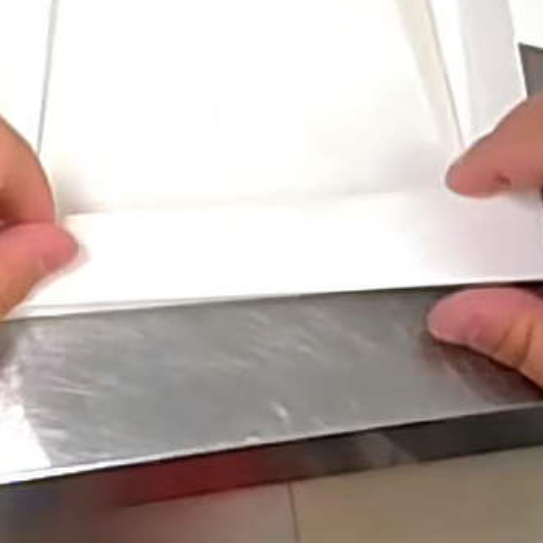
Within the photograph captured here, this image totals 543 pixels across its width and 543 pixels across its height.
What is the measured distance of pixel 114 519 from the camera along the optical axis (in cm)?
111.5

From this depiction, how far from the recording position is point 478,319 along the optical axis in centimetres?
32.7

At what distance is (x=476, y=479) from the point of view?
3.409 feet

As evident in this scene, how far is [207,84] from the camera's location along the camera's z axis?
1.272ft

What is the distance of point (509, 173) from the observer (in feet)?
1.056

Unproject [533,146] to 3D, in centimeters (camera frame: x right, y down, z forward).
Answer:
(7.2, -3.4, 31.9)

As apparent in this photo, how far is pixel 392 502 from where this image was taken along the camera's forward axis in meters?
1.079

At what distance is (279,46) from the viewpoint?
0.394 m

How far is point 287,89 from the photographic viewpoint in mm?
387

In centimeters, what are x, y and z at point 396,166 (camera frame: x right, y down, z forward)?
(4.0, -3.4, 37.1)

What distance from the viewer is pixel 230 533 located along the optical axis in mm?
1121

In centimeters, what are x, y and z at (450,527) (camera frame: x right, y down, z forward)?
(16.2, 23.4, 105.2)
